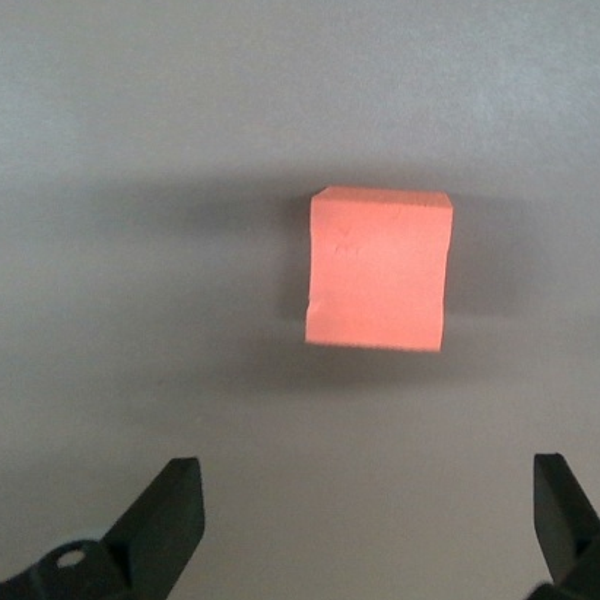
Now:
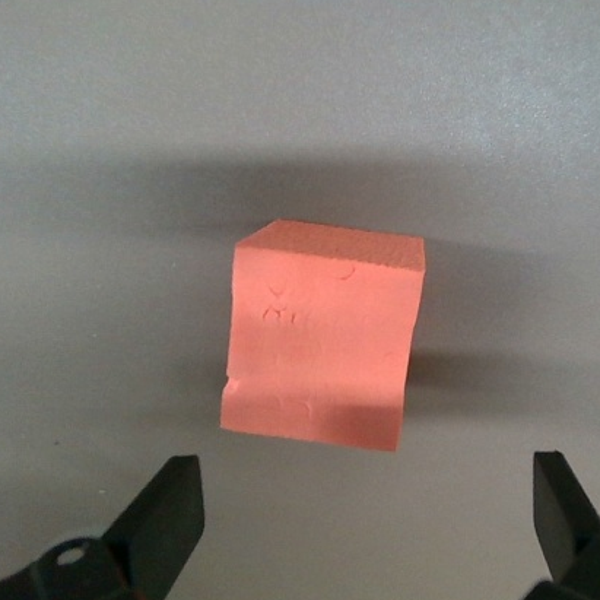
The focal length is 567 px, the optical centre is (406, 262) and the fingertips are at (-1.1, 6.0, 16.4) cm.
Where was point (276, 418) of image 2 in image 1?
[347, 329]
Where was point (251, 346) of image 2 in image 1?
[327, 275]
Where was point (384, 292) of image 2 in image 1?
[424, 227]
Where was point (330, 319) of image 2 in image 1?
[385, 250]
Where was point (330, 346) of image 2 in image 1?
[386, 271]
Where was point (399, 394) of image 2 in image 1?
[439, 305]
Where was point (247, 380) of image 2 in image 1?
[325, 301]
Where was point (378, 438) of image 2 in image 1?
[427, 341]
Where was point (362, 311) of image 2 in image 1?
[409, 242]
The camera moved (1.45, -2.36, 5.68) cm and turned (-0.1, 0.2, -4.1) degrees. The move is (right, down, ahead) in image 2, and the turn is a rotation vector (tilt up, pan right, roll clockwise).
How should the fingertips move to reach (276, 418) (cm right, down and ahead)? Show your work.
Same point in image 1: (347, 329)
Lens distortion: small
Without the rotation = (347, 329) rotated by (0.1, -0.2, 4.1) degrees = (340, 324)
Shift in y = 324 - 418 = -94 px
Pixels from centre = 324 - 262 = 62 px
Depth = (focal length * move down - pixels from centre * move ahead) / shift = (567 * (-2.36) - 62 * 5.68) / (-94) = (-1338.12 - 352.16) / (-94) = -1690.28 / (-94) = 18.0 cm
Right of the camera = (x - centre x) * depth / focal length = (276 - 406) * 18.0 / 567 = -4.1 cm
Down from the camera = (y - centre y) * depth / focal length = (418 - 262) * 18.0 / 567 = 5.0 cm
From the fingertips = (right, down, depth) - fingertips = (-4.1, 5.0, 18.0) - (-1.1, 6.0, 16.4) = (-3.0, -1.0, 1.6) cm
Between the fingers? no
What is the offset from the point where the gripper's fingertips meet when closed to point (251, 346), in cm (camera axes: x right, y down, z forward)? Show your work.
Same point in image 1: (327, 275)
Lens distortion: small
Without the rotation = (327, 275) rotated by (0.1, -0.2, 4.1) degrees = (324, 268)
Shift in y = 268 - 346 = -78 px
Pixels from centre = 268 - 262 = 6 px
Depth = (focal length * move down - pixels from centre * move ahead) / shift = (567 * (-2.36) - 6 * 5.68) / (-78) = (-1338.12 - 34.08) / (-78) = -1372.2 / (-78) = 17.6 cm
Right of the camera = (x - centre x) * depth / focal length = (251 - 406) * 17.6 / 567 = -4.8 cm
Down from the camera = (y - centre y) * depth / focal length = (346 - 262) * 17.6 / 567 = 2.6 cm
From the fingertips = (right, down, depth) - fingertips = (-4.8, 2.6, 17.6) - (-1.1, 6.0, 16.4) = (-3.7, -3.4, 1.2) cm
Between the fingers? no
